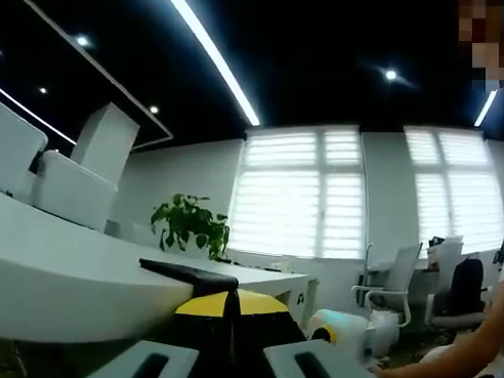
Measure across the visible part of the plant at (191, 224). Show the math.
True span ~ 39.6 cm
Edges: (152, 216), (228, 232)
Apparent span = sqrt((228 - 152)**2 + (232 - 216)**2) = 78 px
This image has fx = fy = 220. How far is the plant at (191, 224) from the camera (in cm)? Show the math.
Depth = focal length * true span / apparent span = 220 * 39.6 / 78 = 111.7 cm
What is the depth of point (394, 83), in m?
1.819
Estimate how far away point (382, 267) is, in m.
1.444
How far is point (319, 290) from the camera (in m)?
1.962
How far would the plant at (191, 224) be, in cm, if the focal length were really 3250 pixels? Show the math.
Depth = focal length * true span / apparent span = 3250 * 39.6 / 78 = 1650.0 cm
